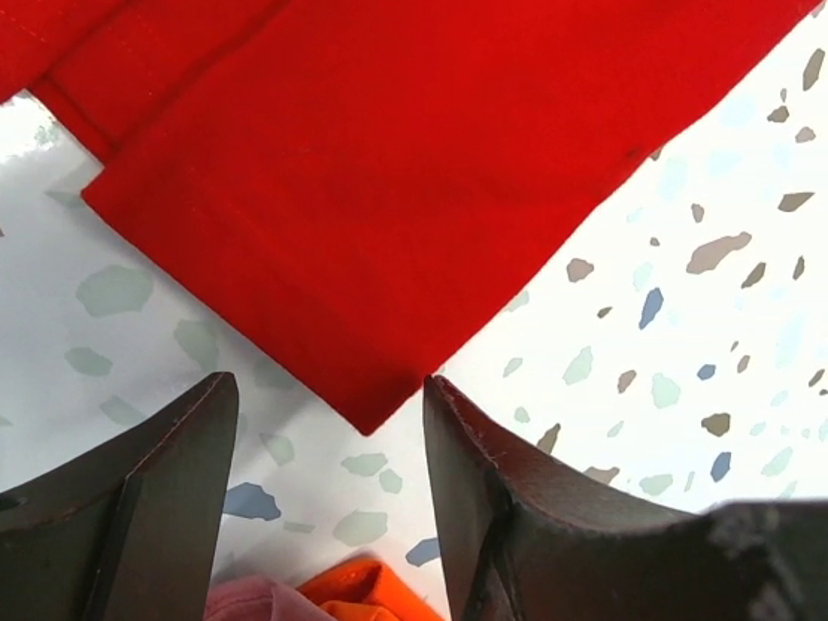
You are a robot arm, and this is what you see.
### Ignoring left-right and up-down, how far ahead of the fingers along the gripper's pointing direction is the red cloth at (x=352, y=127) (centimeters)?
5.0

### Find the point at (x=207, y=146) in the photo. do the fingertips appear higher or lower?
lower

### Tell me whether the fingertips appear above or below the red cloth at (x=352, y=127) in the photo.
below

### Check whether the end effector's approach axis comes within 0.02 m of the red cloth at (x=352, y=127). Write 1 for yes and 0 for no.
0

